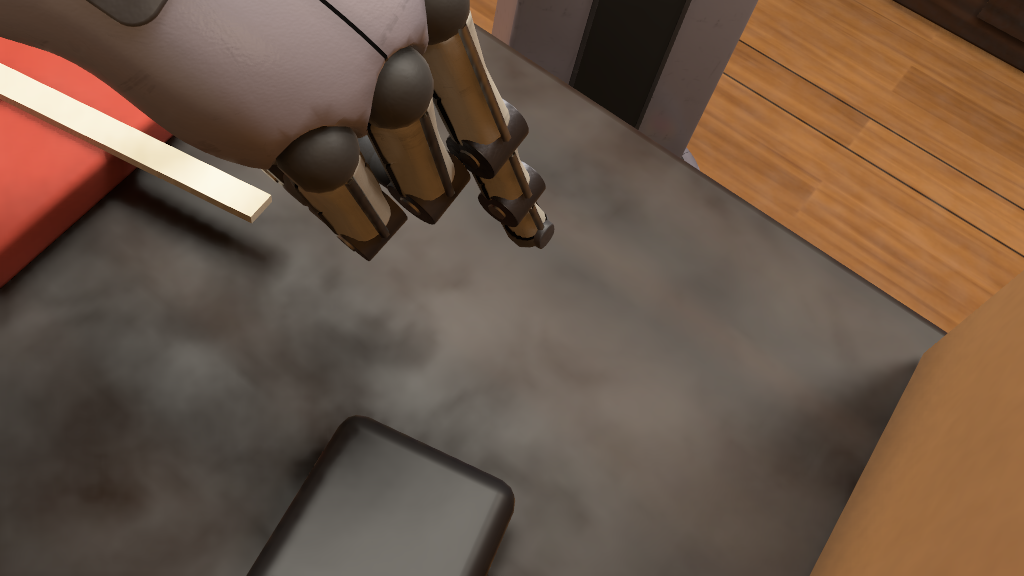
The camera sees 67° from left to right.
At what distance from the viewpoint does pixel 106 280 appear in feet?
0.744

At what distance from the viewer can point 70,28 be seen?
0.372 feet

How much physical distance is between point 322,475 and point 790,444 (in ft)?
0.453

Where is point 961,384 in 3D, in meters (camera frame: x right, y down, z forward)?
(0.117, 0.025, 0.201)

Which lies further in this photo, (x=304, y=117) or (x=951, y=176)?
(x=951, y=176)

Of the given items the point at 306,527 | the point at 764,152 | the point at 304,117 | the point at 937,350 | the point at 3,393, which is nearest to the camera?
the point at 304,117

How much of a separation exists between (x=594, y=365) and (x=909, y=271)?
1359 millimetres

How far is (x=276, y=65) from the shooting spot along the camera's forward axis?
0.388 feet

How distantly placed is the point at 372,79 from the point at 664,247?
0.165 meters

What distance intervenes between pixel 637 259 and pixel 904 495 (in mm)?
112

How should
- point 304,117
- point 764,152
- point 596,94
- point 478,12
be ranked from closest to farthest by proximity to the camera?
1. point 304,117
2. point 596,94
3. point 764,152
4. point 478,12

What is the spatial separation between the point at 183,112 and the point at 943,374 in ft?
0.683

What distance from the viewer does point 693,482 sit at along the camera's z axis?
22.2 centimetres

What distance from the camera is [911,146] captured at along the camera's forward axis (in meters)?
1.614

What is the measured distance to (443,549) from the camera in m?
0.182

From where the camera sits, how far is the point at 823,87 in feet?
5.506

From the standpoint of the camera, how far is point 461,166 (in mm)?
171

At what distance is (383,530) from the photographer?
0.596 feet

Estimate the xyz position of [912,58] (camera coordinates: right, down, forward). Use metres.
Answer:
(0.929, -0.532, 1.801)

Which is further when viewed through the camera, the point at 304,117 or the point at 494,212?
the point at 494,212

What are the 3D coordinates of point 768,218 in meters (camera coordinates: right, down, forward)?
(0.095, -0.026, 0.289)

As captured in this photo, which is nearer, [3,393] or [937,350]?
[3,393]

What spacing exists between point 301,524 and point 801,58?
1.786 m
